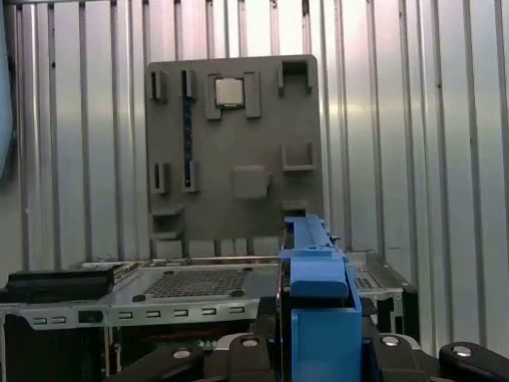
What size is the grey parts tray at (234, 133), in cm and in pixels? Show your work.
True span ≈ 21.6 cm
Edges: (229, 59), (237, 237)
Span in the image = sqrt((237 - 229)^2 + (237 - 59)^2) = 178 px
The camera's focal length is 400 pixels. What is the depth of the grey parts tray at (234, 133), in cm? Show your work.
Depth = focal length * true span / span in the image = 400 * 21.6 / 178 = 48.5 cm
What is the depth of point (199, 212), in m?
0.477
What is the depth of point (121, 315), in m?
0.311
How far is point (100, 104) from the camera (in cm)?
49.1
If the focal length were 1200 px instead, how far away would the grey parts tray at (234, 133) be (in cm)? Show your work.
Depth = focal length * true span / span in the image = 1200 * 21.6 / 178 = 145.6 cm
